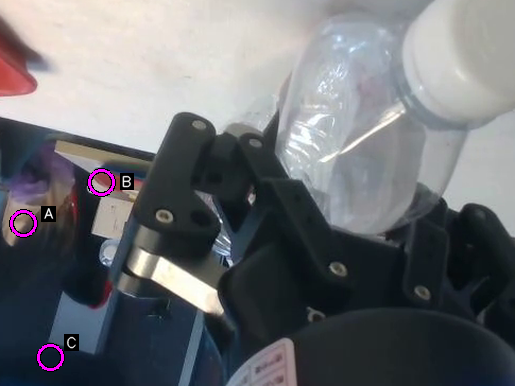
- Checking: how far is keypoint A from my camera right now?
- 2.6m
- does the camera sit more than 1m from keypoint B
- yes
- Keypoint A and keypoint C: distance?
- 2.5m
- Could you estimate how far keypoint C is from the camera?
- 4.8m
